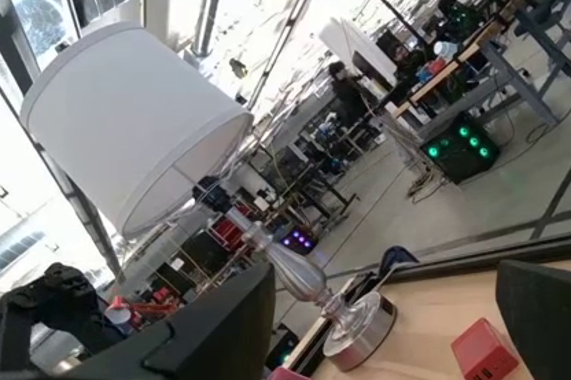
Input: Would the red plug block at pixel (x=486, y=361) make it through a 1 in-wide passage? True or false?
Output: false
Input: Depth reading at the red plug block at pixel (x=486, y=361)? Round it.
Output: 15 in.
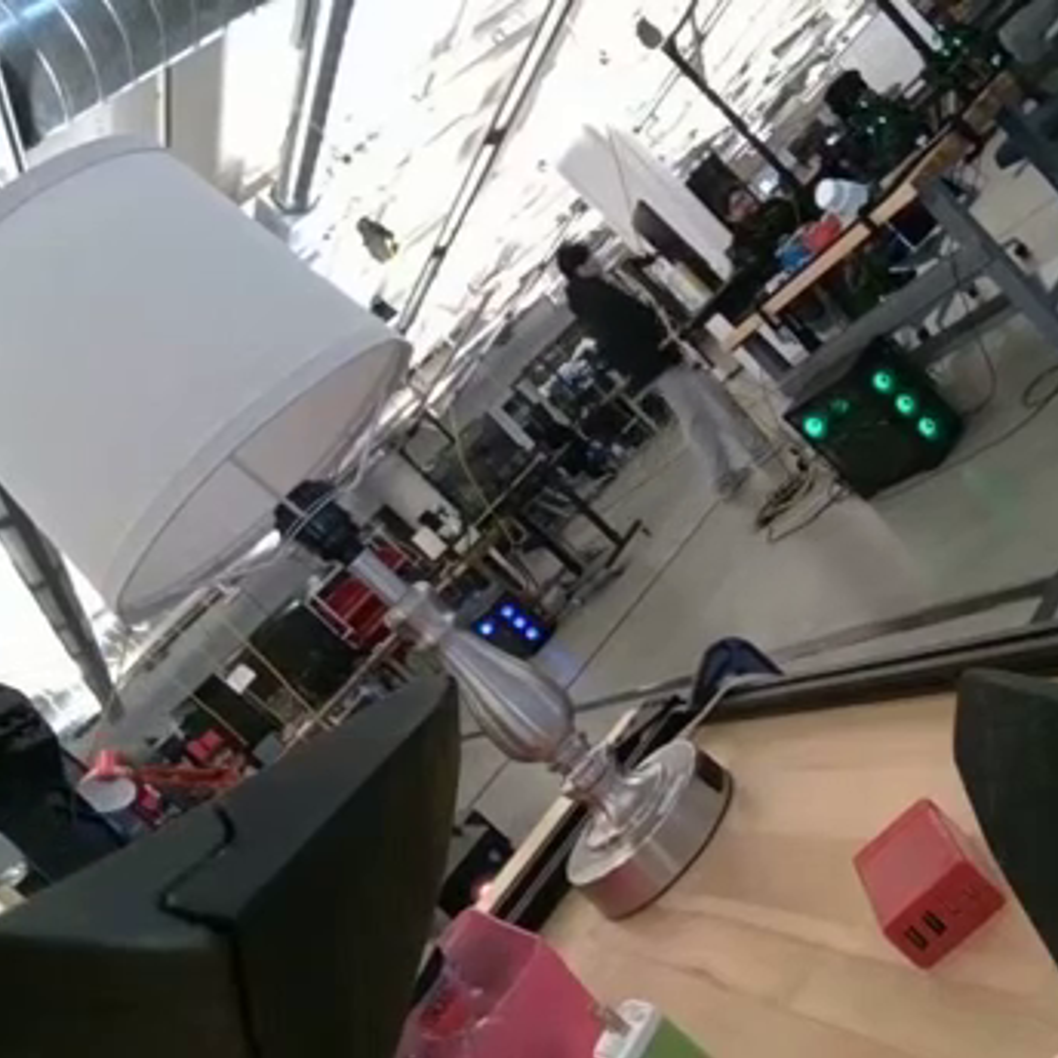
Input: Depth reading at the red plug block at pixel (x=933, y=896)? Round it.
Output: 15 in.
